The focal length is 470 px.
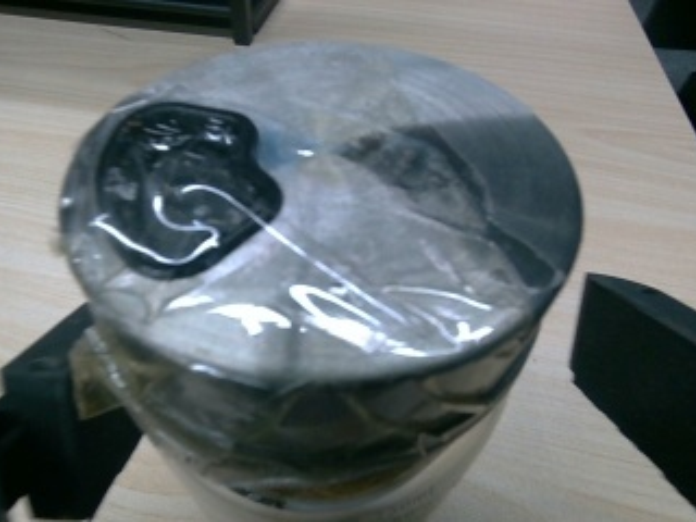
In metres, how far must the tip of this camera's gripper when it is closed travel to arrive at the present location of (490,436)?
0.074

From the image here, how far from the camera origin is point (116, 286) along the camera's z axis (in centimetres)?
4.2

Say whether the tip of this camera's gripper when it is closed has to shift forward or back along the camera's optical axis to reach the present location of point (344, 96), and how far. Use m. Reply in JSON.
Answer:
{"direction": "back", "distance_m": 0.049}

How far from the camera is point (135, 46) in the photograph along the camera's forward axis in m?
0.307

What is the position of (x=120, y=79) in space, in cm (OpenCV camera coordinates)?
(-13.7, -11.0, 27.9)

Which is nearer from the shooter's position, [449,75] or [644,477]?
[449,75]

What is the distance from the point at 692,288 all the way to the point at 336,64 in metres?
0.192

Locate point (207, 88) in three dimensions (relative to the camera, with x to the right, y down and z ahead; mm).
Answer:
(-19, -23, 62)

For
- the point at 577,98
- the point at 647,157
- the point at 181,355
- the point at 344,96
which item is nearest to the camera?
the point at 181,355

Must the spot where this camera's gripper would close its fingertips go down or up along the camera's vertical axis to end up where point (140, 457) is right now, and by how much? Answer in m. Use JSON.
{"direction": "down", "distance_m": 0.054}

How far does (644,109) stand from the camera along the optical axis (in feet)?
0.907

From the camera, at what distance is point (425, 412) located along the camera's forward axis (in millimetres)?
45

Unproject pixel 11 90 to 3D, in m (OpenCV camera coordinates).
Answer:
(-0.195, -0.099, 0.266)

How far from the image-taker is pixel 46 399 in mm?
59

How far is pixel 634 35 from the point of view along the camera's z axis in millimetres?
342

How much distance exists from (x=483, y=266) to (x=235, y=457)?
0.102 ft

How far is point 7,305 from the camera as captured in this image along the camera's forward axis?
174 millimetres

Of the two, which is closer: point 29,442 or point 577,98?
point 29,442

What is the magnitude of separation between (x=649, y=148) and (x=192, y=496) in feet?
0.878

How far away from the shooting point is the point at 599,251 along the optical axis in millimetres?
205

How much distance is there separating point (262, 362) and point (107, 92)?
0.287 meters

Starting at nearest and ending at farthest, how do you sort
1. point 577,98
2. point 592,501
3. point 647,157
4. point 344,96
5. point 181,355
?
1. point 181,355
2. point 344,96
3. point 592,501
4. point 647,157
5. point 577,98

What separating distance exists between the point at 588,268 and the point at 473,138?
0.538 feet

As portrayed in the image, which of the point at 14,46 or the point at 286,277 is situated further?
the point at 14,46

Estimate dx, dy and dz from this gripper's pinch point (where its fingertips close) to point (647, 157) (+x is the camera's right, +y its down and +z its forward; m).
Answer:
(0.149, -0.060, 0.135)

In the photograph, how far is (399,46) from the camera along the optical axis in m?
0.317

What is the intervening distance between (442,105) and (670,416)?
60 mm
